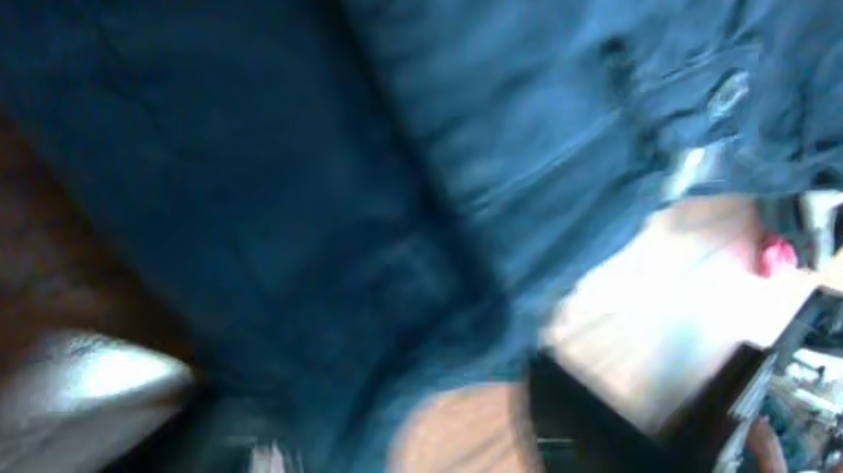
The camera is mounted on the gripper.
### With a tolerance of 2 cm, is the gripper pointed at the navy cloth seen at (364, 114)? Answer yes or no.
no

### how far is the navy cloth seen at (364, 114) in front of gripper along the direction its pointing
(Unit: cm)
2.3 cm

